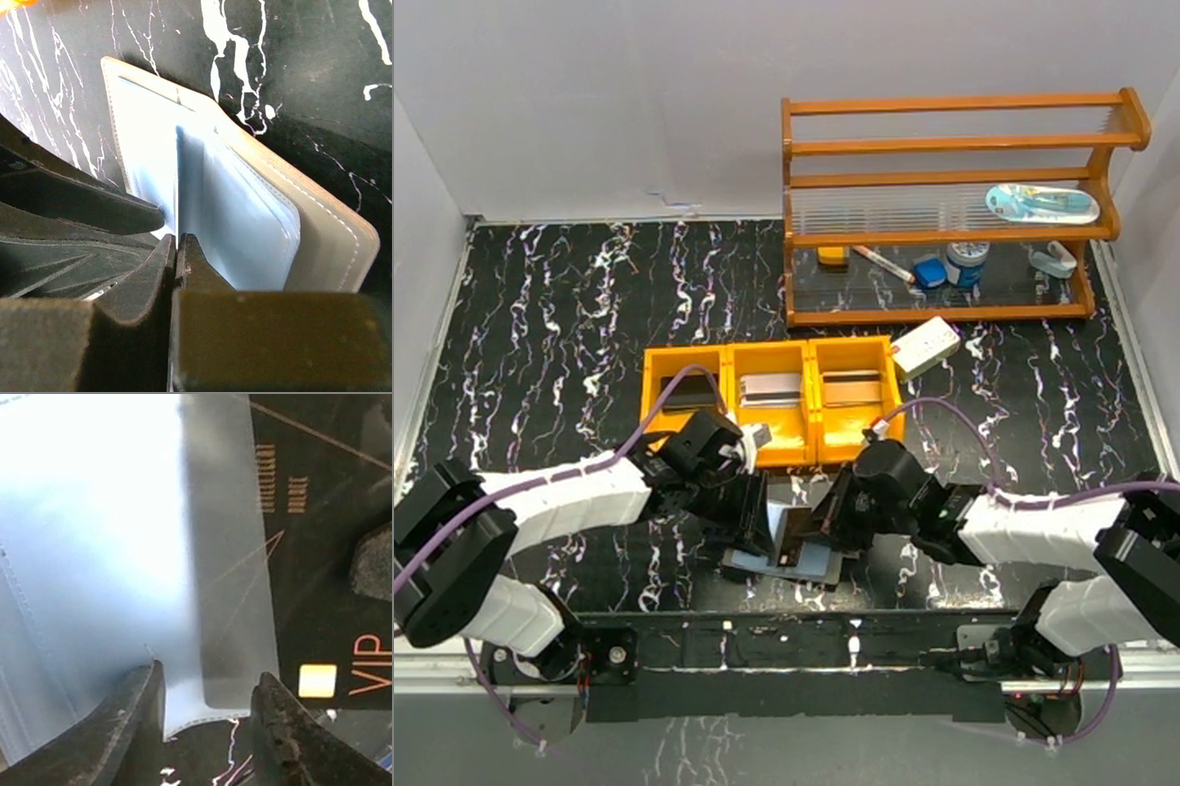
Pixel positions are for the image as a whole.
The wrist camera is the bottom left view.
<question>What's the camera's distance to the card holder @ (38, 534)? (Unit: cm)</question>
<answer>about 12 cm</answer>
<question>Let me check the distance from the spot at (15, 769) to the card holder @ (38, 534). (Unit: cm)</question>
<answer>about 4 cm</answer>
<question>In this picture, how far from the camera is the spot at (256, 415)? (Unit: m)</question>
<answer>about 0.12 m</answer>
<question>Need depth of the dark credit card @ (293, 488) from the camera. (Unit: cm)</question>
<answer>about 12 cm</answer>
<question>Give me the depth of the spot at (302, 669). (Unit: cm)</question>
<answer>about 15 cm</answer>
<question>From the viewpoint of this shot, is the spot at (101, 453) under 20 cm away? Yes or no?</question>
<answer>yes</answer>
